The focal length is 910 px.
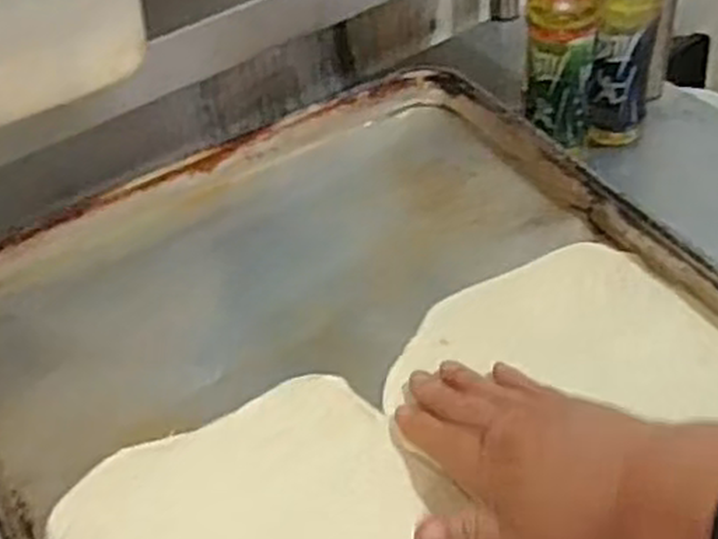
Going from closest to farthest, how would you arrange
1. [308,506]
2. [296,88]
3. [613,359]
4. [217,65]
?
[308,506] < [613,359] < [217,65] < [296,88]

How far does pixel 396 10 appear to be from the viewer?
1.149 meters

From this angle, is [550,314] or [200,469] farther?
[550,314]

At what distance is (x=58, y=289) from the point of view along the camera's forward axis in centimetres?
60.2

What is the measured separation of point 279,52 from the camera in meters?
1.037

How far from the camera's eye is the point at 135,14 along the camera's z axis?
561mm

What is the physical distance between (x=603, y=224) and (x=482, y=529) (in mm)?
252

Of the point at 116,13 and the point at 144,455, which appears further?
the point at 116,13

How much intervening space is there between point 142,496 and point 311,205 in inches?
9.44

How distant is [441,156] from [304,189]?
0.104 meters

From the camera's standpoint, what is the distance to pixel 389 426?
0.485 metres

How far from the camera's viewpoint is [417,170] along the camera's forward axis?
2.138 feet

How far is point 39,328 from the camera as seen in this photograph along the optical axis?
1.899 ft

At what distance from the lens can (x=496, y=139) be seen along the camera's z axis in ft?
2.156

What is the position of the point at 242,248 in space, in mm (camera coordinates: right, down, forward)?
(-76, -14, 615)

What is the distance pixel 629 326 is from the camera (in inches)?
20.56

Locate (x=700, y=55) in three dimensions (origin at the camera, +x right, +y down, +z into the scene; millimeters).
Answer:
(564, -352, 1459)

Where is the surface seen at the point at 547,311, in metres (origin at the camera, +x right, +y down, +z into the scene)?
(0.116, 0.026, 0.543)

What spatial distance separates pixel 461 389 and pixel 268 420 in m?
0.108

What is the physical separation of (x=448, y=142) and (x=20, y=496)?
1.225 feet

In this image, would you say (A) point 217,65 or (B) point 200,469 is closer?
(B) point 200,469

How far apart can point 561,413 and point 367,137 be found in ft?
1.035

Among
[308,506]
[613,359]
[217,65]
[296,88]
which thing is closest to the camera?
[308,506]
